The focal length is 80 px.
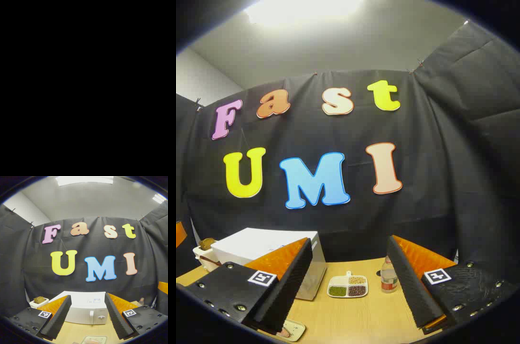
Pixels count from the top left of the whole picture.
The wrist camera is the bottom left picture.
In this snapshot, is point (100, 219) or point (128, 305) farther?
point (100, 219)

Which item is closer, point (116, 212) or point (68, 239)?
point (68, 239)

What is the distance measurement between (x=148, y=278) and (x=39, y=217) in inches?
130.30

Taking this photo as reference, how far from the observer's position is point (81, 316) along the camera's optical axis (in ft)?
1.221

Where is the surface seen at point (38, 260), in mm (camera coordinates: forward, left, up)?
(894, 625, 2)

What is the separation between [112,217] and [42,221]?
2368 mm

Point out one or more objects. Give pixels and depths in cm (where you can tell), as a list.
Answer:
- small plate [96, 338]
- white microwave oven [84, 309]: 38.4 cm
- desk [77, 332]
- white toaster [35, 304]: 47.2 cm

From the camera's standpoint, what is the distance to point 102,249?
889 mm

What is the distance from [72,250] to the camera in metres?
0.907

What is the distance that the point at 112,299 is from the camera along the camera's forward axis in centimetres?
11.3

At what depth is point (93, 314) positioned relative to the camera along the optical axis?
13.22 inches

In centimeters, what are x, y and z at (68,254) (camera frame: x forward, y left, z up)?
(89.2, 18.3, 7.9)

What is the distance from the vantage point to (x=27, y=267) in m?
0.863

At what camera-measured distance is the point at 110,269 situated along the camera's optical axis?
828mm

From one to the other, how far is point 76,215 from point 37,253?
2228mm

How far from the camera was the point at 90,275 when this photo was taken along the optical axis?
835 millimetres

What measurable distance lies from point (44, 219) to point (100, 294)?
306.9cm

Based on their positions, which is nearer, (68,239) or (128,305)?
(128,305)
